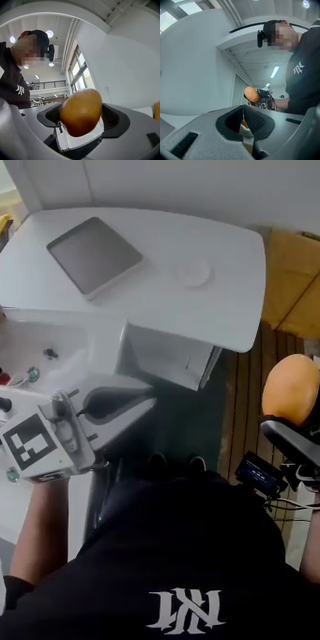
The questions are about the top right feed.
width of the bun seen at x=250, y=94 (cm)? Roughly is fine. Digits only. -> 9
